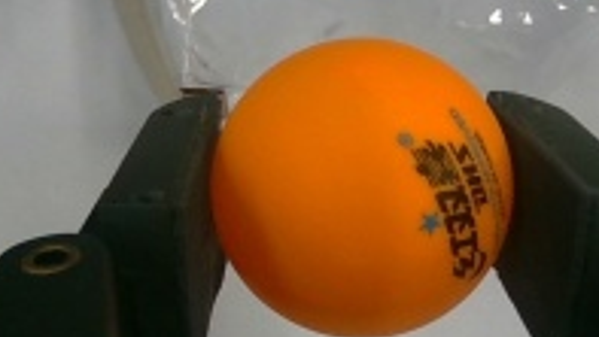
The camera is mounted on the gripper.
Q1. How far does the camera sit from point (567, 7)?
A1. 32.3 cm

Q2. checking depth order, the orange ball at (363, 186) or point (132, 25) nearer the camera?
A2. the orange ball at (363, 186)

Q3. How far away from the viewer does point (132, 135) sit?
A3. 31.6 cm

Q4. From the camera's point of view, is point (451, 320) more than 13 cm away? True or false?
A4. true

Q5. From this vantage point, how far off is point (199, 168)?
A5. 8.7 cm

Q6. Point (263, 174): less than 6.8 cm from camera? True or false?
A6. false

